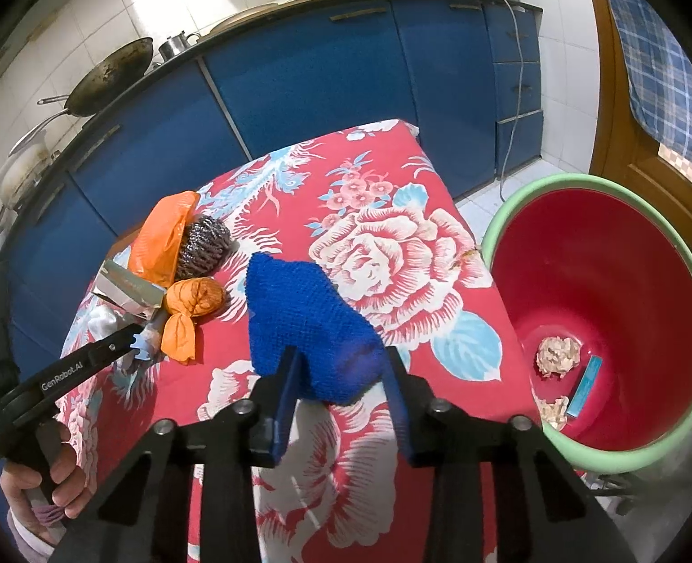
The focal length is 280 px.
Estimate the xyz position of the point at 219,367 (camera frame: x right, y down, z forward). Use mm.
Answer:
(-80, 54, 157)

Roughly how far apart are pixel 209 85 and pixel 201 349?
0.542m

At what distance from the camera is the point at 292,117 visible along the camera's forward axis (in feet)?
1.778

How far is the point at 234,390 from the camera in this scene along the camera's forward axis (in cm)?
14.3

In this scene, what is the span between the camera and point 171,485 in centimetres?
4.3

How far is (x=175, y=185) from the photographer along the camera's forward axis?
0.510 m

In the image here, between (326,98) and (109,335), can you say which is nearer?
(109,335)

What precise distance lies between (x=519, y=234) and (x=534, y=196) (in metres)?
0.038

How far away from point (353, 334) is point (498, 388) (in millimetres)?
71

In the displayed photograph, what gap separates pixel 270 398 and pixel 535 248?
11.16 inches

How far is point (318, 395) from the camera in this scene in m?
0.120

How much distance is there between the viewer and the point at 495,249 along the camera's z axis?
0.191 m

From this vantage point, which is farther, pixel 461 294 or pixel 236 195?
pixel 236 195

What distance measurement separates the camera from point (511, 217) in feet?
0.637

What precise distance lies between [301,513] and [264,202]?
26.2 cm

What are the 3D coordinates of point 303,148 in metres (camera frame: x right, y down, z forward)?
(-0.055, -0.174, 0.329)

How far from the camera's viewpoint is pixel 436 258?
16.0 cm

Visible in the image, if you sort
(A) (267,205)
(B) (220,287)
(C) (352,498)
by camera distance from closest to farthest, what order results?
(C) (352,498)
(B) (220,287)
(A) (267,205)

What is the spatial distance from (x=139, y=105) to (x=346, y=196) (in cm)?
52.4

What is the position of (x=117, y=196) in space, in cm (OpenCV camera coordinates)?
(-51.8, -19.4, 44.4)

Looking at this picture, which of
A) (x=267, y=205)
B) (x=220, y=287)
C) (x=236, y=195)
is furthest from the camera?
(x=236, y=195)

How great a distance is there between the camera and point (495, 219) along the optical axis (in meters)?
0.193

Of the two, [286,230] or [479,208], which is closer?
[286,230]
